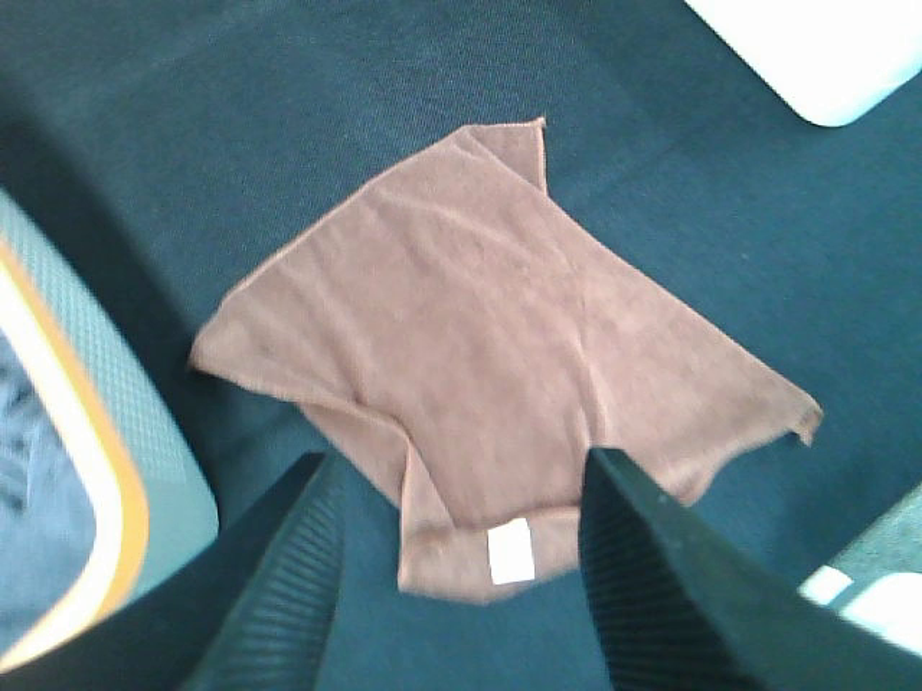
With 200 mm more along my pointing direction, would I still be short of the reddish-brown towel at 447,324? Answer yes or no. Yes
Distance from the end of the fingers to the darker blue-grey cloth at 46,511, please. 16.7 in
